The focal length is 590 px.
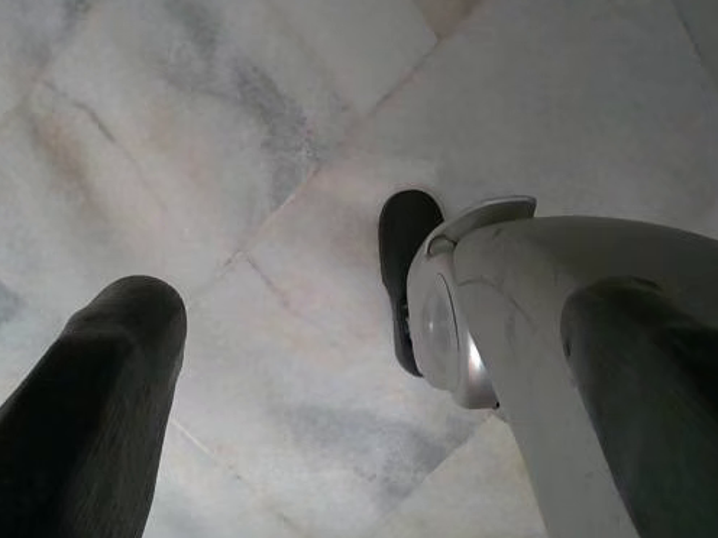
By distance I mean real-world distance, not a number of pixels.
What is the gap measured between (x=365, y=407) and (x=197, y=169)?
29.6 cm

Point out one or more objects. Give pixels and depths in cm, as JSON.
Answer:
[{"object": "marble floor", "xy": [157, 114], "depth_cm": 57.2}]

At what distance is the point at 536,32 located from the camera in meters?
0.570

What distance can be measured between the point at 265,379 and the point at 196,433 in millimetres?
95

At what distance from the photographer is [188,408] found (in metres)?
0.609

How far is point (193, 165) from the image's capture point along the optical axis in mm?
579

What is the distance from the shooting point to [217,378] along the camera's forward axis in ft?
1.990

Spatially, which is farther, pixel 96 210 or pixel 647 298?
pixel 96 210

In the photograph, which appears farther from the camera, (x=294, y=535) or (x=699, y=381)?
(x=294, y=535)

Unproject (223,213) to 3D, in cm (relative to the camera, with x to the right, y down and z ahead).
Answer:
(-13.6, -5.6, 58.6)

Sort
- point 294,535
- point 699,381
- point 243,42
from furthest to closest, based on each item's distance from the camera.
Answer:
point 294,535, point 243,42, point 699,381

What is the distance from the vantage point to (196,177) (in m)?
0.580

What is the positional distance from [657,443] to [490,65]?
55.0 cm

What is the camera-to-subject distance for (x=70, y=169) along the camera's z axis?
576 millimetres

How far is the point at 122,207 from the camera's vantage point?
582mm

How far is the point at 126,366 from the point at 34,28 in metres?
0.617

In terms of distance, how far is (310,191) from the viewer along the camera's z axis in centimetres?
58.5

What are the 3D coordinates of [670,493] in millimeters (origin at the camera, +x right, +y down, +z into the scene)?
(39, 28, 75)
